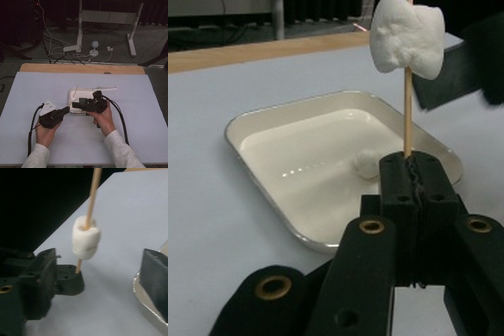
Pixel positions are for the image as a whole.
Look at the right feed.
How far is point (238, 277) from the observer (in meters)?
0.177

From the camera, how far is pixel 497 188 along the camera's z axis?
9.76 inches

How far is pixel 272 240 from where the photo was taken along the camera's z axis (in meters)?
0.197

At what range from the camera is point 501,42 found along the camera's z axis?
0.245ft

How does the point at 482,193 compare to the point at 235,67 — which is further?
the point at 235,67

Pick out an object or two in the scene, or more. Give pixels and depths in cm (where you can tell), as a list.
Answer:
- white tray (244, 140): 26.2 cm
- white marshmallow (406, 37): 8.6 cm
- smaller marshmallow (366, 163): 24.1 cm
- thin wooden skewer (406, 116)

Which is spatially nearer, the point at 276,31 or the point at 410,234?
the point at 410,234

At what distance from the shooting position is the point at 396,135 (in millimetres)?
288

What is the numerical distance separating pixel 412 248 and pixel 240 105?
0.886 ft

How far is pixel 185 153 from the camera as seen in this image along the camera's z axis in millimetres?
250

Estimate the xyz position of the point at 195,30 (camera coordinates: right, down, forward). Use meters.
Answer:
(-0.804, -0.801, 1.885)

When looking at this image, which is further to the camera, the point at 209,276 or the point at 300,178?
the point at 300,178

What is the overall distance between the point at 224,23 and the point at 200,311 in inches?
83.04

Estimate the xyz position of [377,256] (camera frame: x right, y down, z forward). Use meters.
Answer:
(0.008, 0.017, 0.058)

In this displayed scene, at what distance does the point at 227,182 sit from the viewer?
230 mm

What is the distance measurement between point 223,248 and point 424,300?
123 mm

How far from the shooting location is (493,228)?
0.207 feet

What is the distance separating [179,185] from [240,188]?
0.039 metres
